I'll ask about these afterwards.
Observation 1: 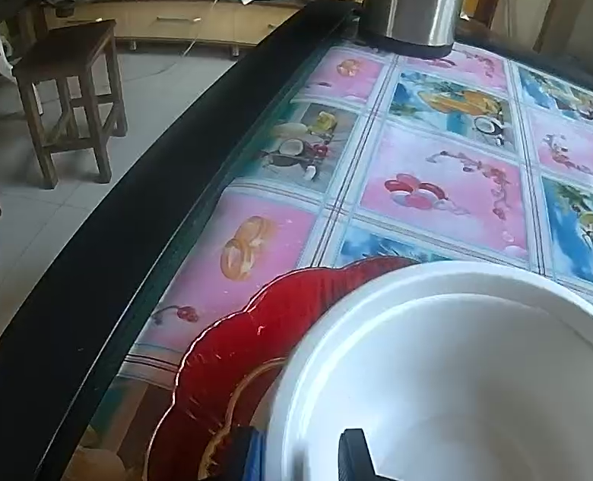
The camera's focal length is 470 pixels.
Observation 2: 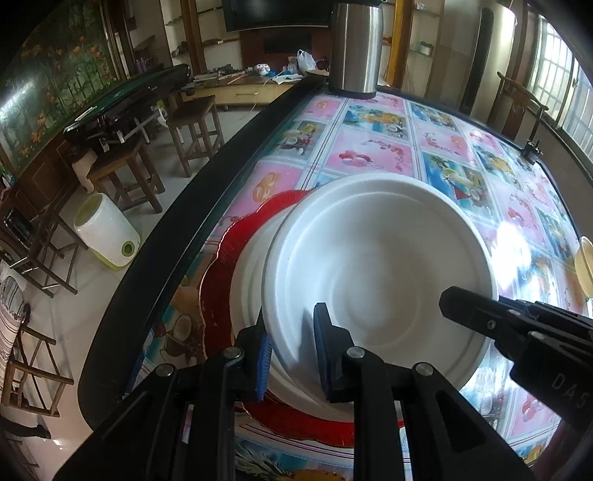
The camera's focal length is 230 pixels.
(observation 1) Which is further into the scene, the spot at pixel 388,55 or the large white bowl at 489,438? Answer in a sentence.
The spot at pixel 388,55 is further.

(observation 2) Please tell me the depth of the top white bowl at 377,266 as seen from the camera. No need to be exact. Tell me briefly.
About 6 inches.

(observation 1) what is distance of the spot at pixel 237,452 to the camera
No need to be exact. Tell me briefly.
Estimated at 4 inches.

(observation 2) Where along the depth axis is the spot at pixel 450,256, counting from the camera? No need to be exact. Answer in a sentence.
I'd say 5 inches.

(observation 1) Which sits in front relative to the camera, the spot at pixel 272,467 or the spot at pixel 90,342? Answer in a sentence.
It looks like the spot at pixel 272,467 is nearer.

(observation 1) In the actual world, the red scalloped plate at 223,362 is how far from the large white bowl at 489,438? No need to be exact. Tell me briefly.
Best guess: 4 inches.

